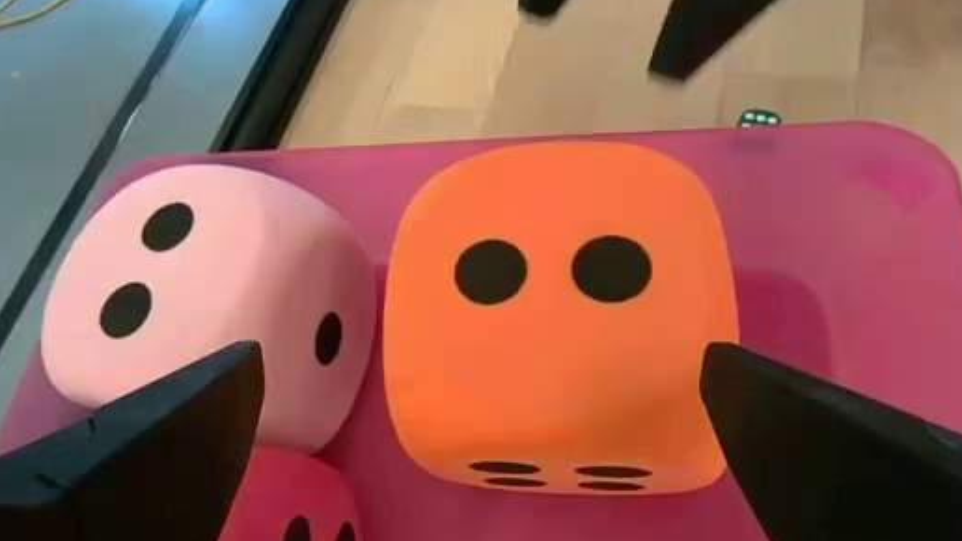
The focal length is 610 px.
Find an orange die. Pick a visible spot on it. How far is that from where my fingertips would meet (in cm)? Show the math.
Where the fingertips would meet: at (474, 368), depth ≈ 11.0 cm
Orange die: at (560, 305), depth ≈ 13.5 cm
Ahead = object depth - fingertip depth = 13.5 - 11.0 = 2.5 cm
Right of the fingertips ≈ 2.2 cm
Down from the fingertips ≈ -1.0 cm
Straight-line distance = √(ahead² + right² + down²) = √(2.5² + 2.2² + (-1.0)²) = 3.5 cm
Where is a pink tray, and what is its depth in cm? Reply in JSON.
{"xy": [864, 293], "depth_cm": 18.6}
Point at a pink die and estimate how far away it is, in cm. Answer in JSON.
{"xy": [217, 260], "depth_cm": 17.0}
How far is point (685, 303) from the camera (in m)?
0.130
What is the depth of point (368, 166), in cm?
25.1
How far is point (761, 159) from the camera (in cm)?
20.7
